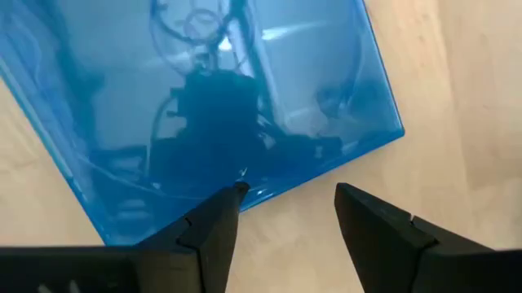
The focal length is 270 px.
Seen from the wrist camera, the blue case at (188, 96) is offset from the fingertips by 4 cm left.
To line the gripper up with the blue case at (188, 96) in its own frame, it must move 4 cm up.
